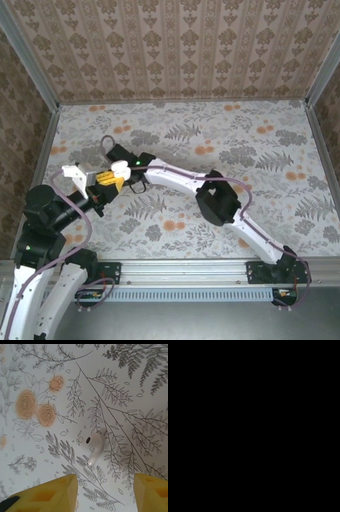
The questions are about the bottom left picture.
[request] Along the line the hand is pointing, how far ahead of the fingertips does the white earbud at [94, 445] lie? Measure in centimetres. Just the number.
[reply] 4.5
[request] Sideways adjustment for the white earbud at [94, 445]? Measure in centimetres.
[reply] left by 1.0
